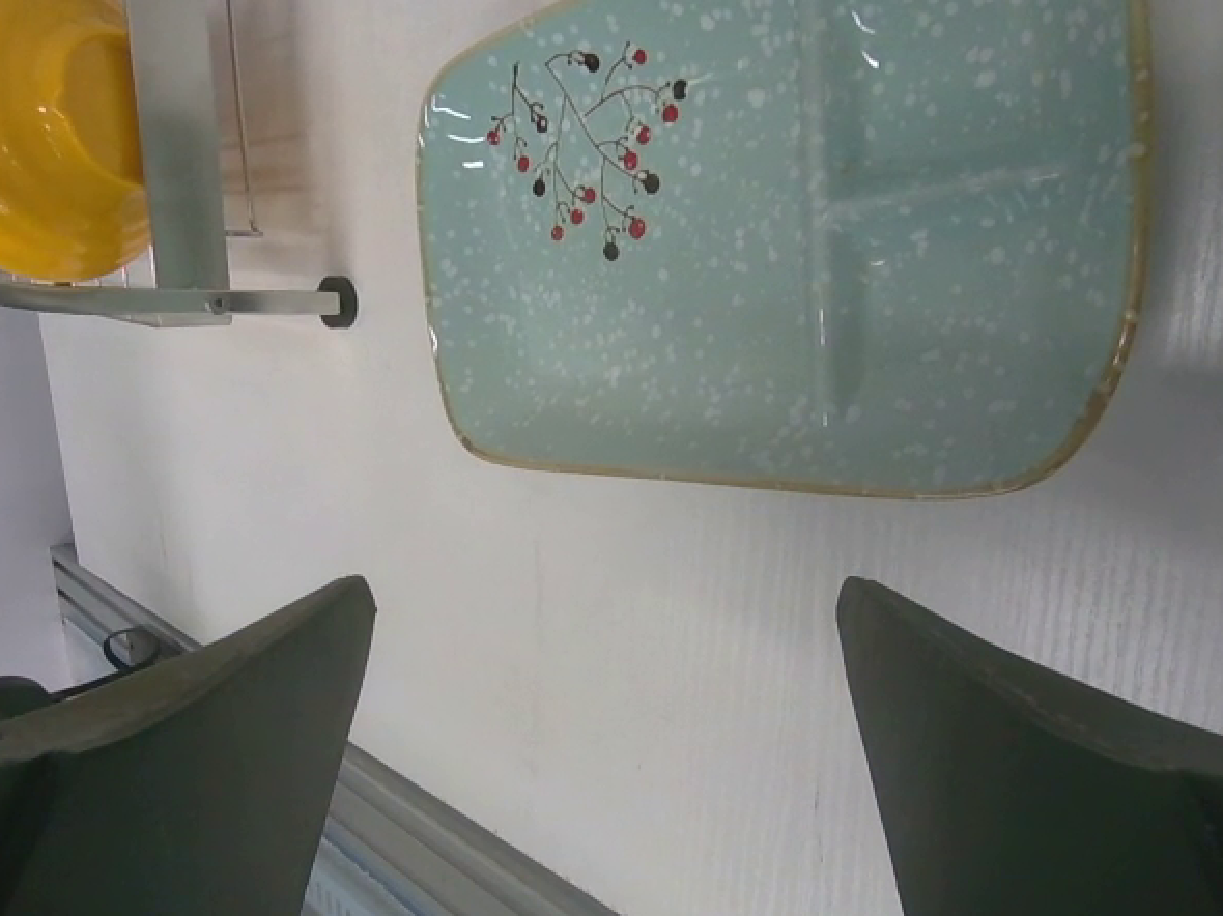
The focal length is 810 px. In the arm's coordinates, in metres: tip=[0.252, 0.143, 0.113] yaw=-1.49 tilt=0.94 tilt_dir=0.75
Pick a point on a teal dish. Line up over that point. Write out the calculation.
Teal dish: pixel (757, 243)
Where the gripper would land: (842, 512)
Gap right in the picture ≈ -0.023 m
Gap up in the picture ≈ 0.074 m
Picture right, in the arm's axes = (cos(yaw), sin(yaw)) = (cos(-1.49), sin(-1.49)) = (0.081, -0.997)
Picture up, in the arm's axes = (-sin(yaw), cos(yaw)) = (0.997, 0.081)
Move = gap right * picture right + gap up * picture up = -0.023 * (0.081, -0.997) + 0.074 * (0.997, 0.081) = (0.072, 0.029) m
Goal = tip + move = (0.252, 0.143) + (0.072, 0.029) = (0.324, 0.172) m
Distance to move = sqrt(0.072^2 + 0.029^2) = 0.078 m
Already lined up (within 0.02 m)? 0.078 >= 0.02, so no
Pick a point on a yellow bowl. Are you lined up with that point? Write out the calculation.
Yellow bowl: pixel (44, 197)
Where the gripper would land: (842, 512)
Gap right in the picture ≈ -0.265 m
Gap up in the picture ≈ 0.102 m
Picture right, in the arm's axes = (cos(yaw), sin(yaw)) = (cos(-1.49), sin(-1.49)) = (0.081, -0.997)
Picture up, in the arm's axes = (-sin(yaw), cos(yaw)) = (0.997, 0.081)
Move = gap right * picture right + gap up * picture up = -0.265 * (0.081, -0.997) + 0.102 * (0.997, 0.081) = (0.080, 0.272) m
Goal = tip + move = (0.252, 0.143) + (0.080, 0.272) = (0.332, 0.415) m
Distance to move = sqrt(0.080^2 + 0.272^2) = 0.284 m
Lined up (within 0.02 m)? 0.284 >= 0.02, so no
